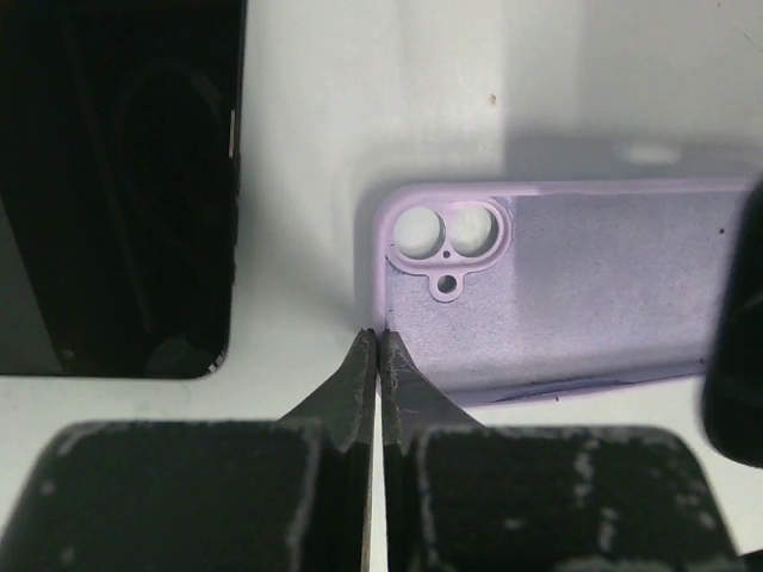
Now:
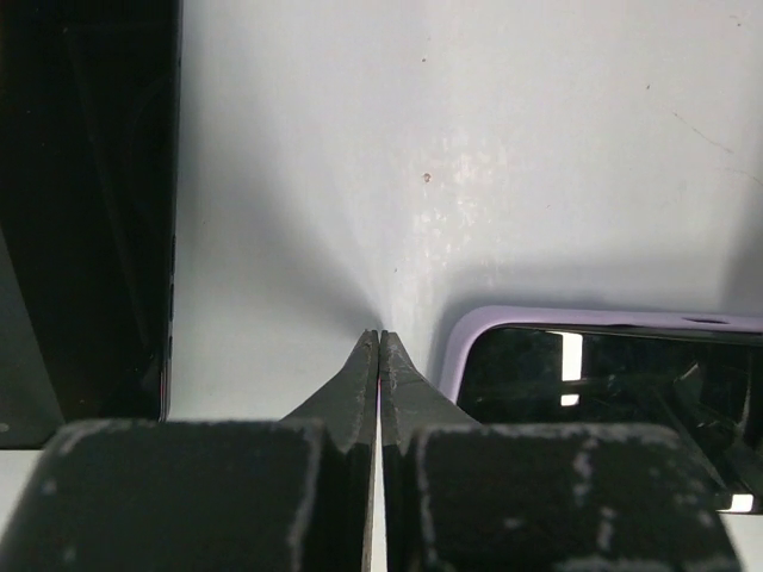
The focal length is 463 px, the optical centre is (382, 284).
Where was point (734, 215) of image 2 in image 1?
out of view
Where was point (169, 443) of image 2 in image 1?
on the gripper
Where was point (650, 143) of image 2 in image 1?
[717, 65]
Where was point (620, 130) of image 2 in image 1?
[688, 51]
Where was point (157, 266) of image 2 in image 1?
[225, 185]
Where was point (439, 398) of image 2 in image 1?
on the gripper
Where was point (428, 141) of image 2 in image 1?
[497, 59]
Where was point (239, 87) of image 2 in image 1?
out of view
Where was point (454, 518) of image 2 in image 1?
on the gripper
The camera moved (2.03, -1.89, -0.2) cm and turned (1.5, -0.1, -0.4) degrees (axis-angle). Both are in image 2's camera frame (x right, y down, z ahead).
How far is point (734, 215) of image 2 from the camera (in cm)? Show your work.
In image 1: out of view, so can't triangulate
Depth: about 16.1 cm
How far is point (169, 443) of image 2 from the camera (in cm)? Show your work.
In image 1: it moves with the camera, so can't triangulate
Depth: about 3.2 cm
